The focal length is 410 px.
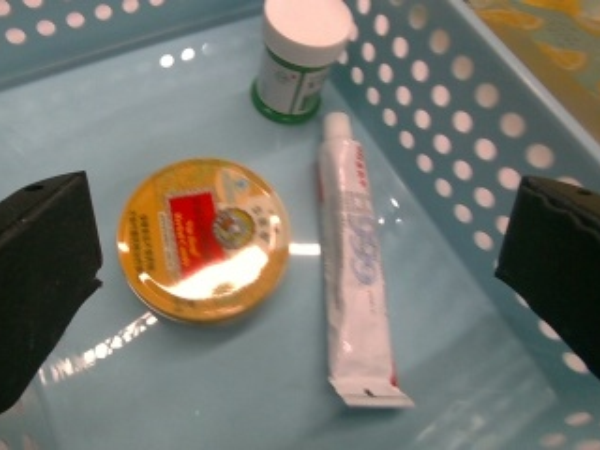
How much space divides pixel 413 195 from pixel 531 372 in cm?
9.6

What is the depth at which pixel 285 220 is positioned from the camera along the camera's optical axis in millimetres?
170

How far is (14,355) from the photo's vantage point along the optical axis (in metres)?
0.058

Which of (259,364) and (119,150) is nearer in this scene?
(259,364)

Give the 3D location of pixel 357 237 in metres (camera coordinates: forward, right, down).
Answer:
(0.181, 0.025, 0.005)

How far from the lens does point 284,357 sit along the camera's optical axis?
0.560 feet

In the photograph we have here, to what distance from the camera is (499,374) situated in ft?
0.609

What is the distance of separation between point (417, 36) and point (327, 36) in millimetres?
38

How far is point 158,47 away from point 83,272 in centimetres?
18.9

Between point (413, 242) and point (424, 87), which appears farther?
point (413, 242)

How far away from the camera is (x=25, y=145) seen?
186mm

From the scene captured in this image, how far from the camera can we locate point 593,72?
0.227m

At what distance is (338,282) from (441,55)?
0.102 m

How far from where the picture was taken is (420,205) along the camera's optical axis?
212 mm

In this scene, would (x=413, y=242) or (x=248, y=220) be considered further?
(x=413, y=242)

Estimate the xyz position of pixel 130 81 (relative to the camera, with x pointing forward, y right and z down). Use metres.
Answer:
(0.212, -0.092, -0.078)

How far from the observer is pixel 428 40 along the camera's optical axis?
0.170 metres

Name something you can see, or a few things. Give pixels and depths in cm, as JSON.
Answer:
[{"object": "round yellow tin", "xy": [201, 240], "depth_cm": 16.0}, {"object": "small white-capped bottle", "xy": [299, 57], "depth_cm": 17.7}, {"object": "white tube", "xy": [355, 272], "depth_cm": 17.6}]
